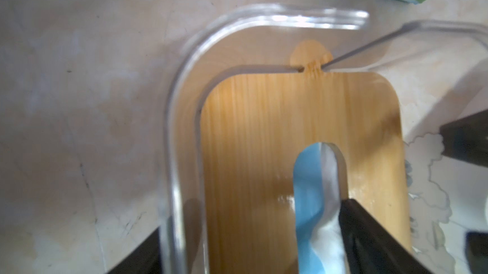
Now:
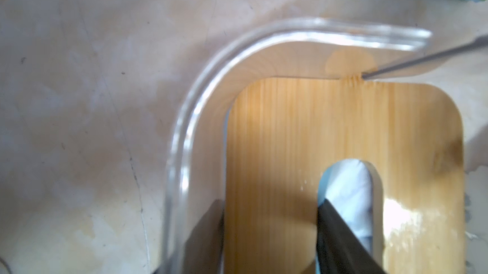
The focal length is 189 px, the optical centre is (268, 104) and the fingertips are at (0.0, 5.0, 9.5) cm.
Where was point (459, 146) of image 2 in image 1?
[398, 122]
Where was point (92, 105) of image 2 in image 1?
[30, 107]
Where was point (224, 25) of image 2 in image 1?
[184, 20]
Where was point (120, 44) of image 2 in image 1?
[65, 39]
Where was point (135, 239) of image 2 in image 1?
[89, 253]
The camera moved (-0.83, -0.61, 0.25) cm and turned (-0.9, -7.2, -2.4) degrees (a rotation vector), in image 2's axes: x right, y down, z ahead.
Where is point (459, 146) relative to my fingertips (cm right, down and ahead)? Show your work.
Same point in image 1: (398, 122)
Lens distortion: small
With the camera's turn undone = (398, 122) rotated by (0.9, 7.2, 2.4) degrees = (435, 127)
Parallax in x = 435 − 459 = -24 px
Pixels from centre = 435 − 268 = 167 px
Depth = (focal length × move right − pixels from centre × move ahead) / parallax = (189 × (-0.83) − 167 × 0.25) / (-24) = (-156.87 − 41.75) / (-24) = -198.62 / (-24) = 8.3 cm
Right of the camera = (x − centre x) × depth / focal length = (459 − 268) × 8.3 / 189 = 8.4 cm
Down from the camera = (y − centre y) × depth / focal length = (146 − 104) × 8.3 / 189 = 1.8 cm
From the fingertips = (right, down, depth) − fingertips = (8.4, 1.8, 8.3) − (0.0, 5.0, 9.5) = (8.4, -3.2, -1.2) cm
Between the fingers? no
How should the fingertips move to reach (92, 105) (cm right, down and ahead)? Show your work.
Same point in image 1: (30, 107)
Lens distortion: small
With the camera's turn undone = (30, 107) rotated by (0.9, 7.2, 2.4) degrees = (83, 96)
Parallax in x = 83 − 92 = -9 px, too small to triangulate
Depth by eye ≈ 12.5 cm
Right of the camera = (x − centre x) × depth / focal length = (92 − 268) × 12.5 / 189 = -11.6 cm
Down from the camera = (y − centre y) × depth / focal length = (105 − 104) × 12.5 / 189 = 0.1 cm
From the fingertips = (right, down, depth) − fingertips = (-11.6, 0.1, 12.5) − (0.0, 5.0, 9.5) = (-11.6, -4.9, 3.0) cm
Between the fingers? no
